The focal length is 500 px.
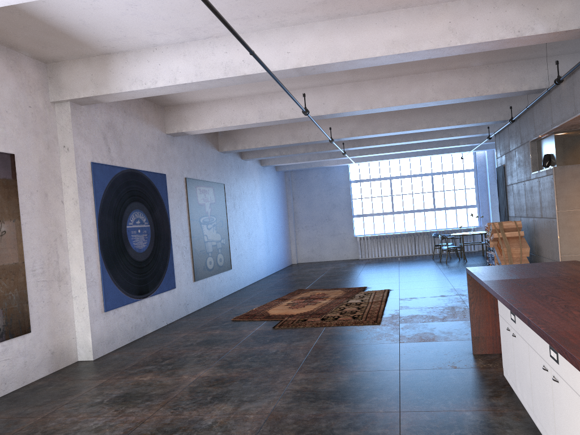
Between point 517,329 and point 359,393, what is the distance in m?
1.60

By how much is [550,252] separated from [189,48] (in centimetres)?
646

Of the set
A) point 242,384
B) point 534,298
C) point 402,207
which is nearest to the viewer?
point 534,298

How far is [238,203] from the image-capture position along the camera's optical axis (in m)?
13.3

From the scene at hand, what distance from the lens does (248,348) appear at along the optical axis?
263 inches

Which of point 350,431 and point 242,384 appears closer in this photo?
point 350,431

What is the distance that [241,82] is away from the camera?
21.1 ft

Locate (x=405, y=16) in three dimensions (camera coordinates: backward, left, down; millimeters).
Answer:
(-5788, -1088, -2450)

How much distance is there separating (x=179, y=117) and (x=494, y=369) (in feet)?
23.1

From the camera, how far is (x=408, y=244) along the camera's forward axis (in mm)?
18555

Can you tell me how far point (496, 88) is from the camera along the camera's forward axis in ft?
27.5

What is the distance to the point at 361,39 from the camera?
5884 mm

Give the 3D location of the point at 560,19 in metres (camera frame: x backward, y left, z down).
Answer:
(-5.51, -2.73, -2.29)

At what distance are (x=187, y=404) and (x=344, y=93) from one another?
6.00m

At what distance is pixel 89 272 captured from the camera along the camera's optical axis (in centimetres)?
679

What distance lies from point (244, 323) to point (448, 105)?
22.0 feet

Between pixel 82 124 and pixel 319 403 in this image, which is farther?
pixel 82 124

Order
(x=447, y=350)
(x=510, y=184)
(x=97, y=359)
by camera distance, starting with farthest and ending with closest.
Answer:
(x=510, y=184) > (x=97, y=359) > (x=447, y=350)

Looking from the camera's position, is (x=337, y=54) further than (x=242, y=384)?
Yes

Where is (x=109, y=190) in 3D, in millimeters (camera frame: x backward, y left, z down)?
(-7386, 2980, -558)

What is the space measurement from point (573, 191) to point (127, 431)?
7.04m

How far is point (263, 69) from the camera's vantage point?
20.0ft

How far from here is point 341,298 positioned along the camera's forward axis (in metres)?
9.92
